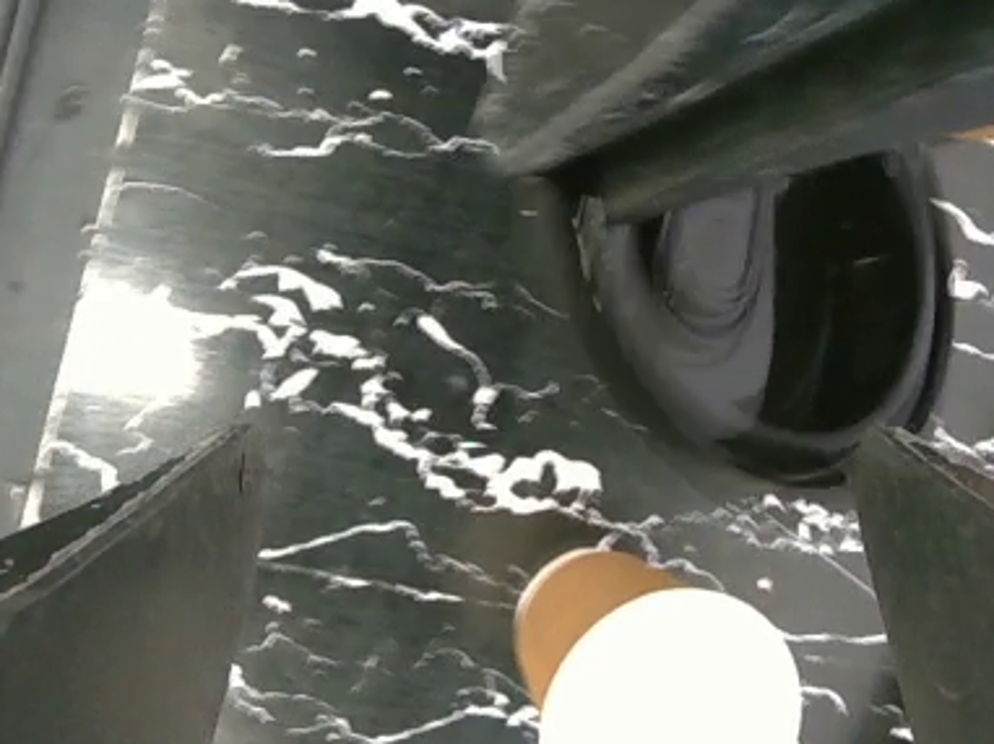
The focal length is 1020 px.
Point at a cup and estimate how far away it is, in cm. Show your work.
Location: (667, 690)
Opposite edges: (539, 722), (795, 664)
Apparent size = √((795 - 539)² + (722 - 664)²) = 262 px
Real size ≈ 8.9 cm
Depth = focal length · real size / apparent size = 1020 · 8.9 / 262 = 34.6 cm
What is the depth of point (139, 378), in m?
0.360
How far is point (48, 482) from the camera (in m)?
0.354
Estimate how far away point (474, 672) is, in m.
0.404
